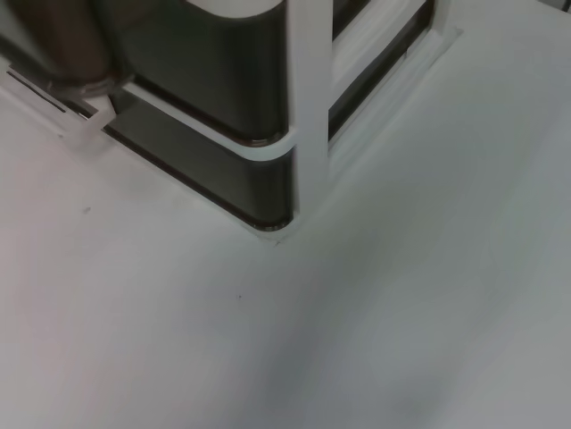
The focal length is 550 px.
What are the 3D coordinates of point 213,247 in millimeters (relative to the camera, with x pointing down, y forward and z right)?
(25, 361, -37)

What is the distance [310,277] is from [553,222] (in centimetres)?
15.8

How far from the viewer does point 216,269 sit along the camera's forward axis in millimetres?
354

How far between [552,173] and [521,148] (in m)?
0.026

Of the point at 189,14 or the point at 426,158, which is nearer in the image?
the point at 189,14

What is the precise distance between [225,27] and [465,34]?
0.280 metres

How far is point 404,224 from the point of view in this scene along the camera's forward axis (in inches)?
14.23

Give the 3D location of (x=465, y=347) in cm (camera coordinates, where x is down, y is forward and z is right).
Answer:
(7.8, 31.6, 11.0)

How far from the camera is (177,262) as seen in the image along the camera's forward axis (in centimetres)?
35.7

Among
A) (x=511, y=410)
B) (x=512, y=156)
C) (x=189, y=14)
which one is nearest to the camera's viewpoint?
(x=189, y=14)

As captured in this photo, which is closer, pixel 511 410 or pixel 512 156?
pixel 511 410

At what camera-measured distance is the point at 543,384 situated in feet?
0.990

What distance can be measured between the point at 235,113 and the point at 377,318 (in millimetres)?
155

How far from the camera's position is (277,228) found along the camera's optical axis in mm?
349

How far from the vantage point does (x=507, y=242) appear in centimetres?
34.9

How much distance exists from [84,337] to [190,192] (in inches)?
4.47

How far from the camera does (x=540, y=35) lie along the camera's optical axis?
1.390 feet

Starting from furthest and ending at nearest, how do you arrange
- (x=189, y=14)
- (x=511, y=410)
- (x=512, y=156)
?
(x=512, y=156) > (x=511, y=410) > (x=189, y=14)

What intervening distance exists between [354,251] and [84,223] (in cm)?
18.0

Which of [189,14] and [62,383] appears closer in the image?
[189,14]

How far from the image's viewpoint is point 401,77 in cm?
39.8

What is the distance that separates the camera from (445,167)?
0.380 m

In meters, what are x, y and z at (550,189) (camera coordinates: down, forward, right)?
(-0.013, 0.368, 0.183)
